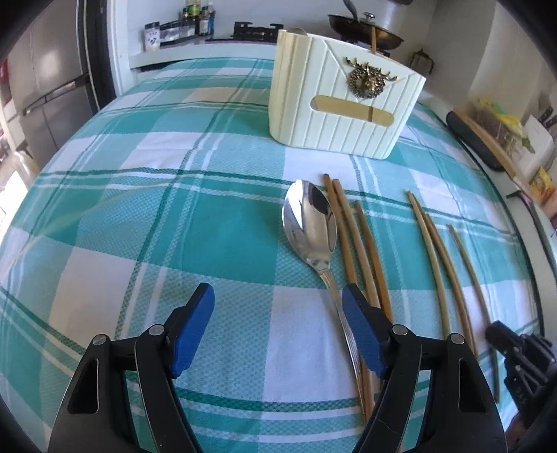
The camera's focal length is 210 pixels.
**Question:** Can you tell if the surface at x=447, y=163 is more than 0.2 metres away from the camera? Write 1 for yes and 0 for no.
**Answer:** 1

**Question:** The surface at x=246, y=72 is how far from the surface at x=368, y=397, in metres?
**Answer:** 0.569 metres.

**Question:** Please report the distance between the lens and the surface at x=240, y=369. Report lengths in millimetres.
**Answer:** 103 millimetres.

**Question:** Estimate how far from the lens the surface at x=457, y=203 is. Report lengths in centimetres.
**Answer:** 22.5 centimetres.

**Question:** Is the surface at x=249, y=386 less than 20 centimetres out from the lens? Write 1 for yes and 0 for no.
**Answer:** 1

